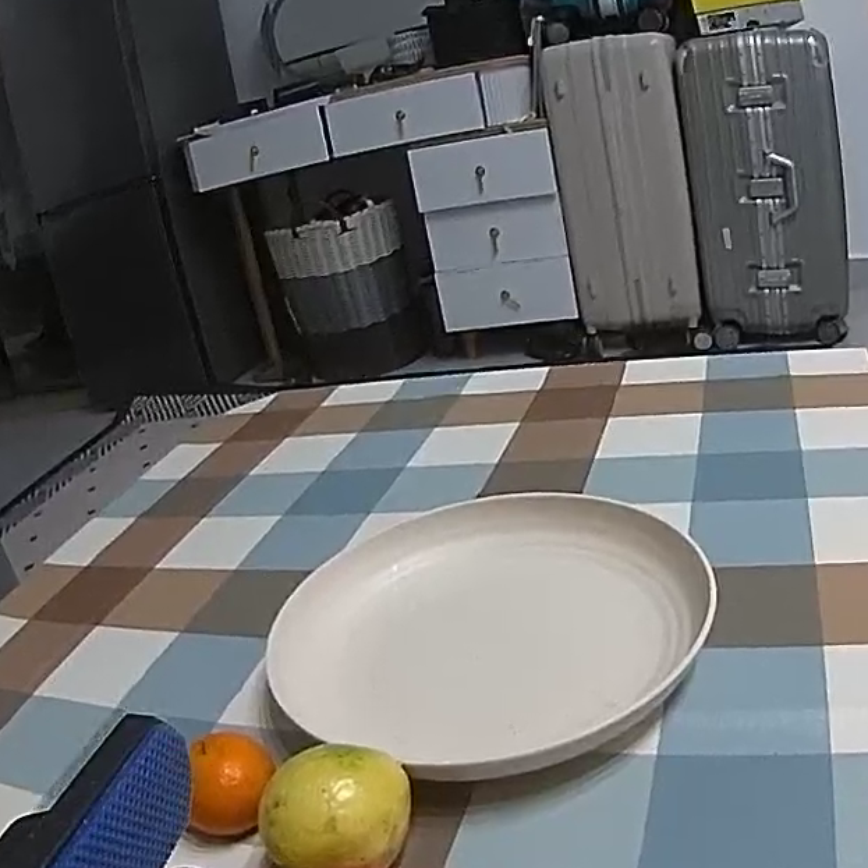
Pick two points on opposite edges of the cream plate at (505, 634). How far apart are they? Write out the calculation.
Actual size ≈ 20.4 cm
Opposite edges: (271, 688), (715, 586)
Size in the image = √((715 − 271)² + (688 − 586)²) = 456 px
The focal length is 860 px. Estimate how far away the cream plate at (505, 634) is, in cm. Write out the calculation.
Depth = focal length × actual size / size in the image = 860 × 20.4 / 456 = 38.5 cm
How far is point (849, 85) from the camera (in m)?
2.114
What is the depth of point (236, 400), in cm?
235.1
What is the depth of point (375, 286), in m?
2.343
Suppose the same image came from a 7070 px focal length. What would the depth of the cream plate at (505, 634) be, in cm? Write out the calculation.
Depth = focal length × actual size / size in the image = 7070 × 20.4 / 456 = 316.3 cm
